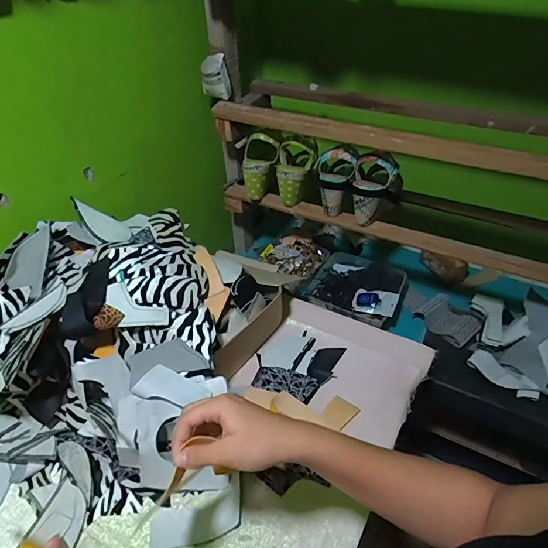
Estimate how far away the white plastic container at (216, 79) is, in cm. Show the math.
Opposite edges: (215, 53), (226, 100)
Physical size: about 10.1 cm
Apparent size = sqrt((226 - 215)^2 + (100 - 53)^2) = 48 px
Focal length: about 400 px
Depth = focal length * physical size / apparent size = 400 * 10.1 / 48 = 84.2 cm
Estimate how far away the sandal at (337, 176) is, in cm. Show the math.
Opposite edges: (348, 145), (328, 216)
Physical size: about 15.2 cm
Apparent size = sqrt((348 - 328)^2 + (216 - 145)^2) = 74 px
Depth = focal length * physical size / apparent size = 400 * 15.2 / 74 = 82.2 cm
